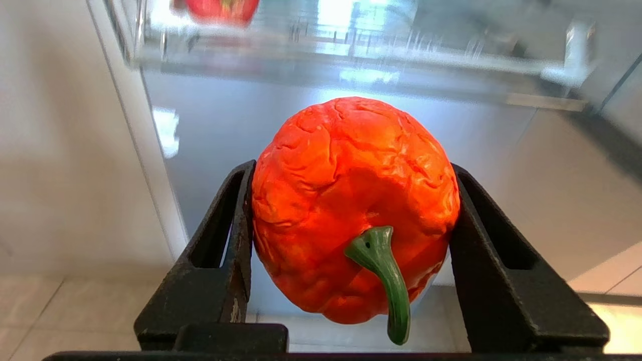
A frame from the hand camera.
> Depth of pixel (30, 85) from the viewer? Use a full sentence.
The distance from the camera to pixel (30, 85) is 58.9 centimetres.
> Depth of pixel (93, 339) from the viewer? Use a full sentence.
The distance from the camera to pixel (93, 339) is 87.6 centimetres.
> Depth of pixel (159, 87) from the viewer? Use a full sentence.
The distance from the camera to pixel (159, 87) is 50.3 centimetres.
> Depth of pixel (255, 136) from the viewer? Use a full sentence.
The distance from the camera to pixel (255, 136) is 55.7 centimetres.
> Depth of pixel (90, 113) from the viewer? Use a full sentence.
The distance from the camera to pixel (90, 113) is 62.8 centimetres.
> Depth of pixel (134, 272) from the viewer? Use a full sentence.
The distance from the camera to pixel (134, 272) is 97.8 centimetres.
